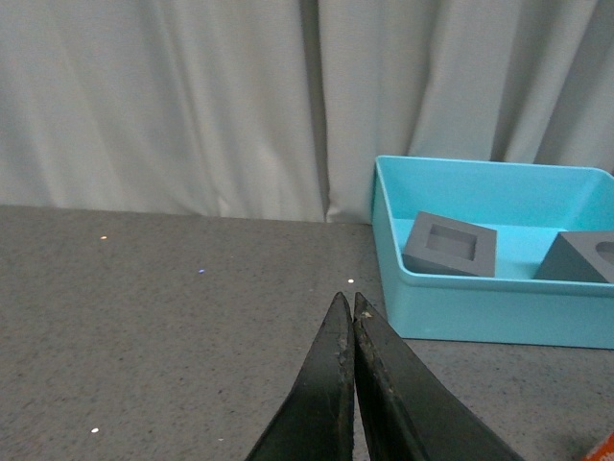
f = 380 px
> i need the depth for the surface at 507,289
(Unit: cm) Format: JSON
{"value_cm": 34.2}
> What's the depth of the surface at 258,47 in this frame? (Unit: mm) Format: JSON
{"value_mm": 440}
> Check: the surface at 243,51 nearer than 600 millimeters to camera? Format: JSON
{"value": true}
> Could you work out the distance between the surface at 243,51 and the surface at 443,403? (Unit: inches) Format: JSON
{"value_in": 18.5}
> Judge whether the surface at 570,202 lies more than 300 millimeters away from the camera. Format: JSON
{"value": true}
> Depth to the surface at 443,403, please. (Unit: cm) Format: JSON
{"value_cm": 6.3}
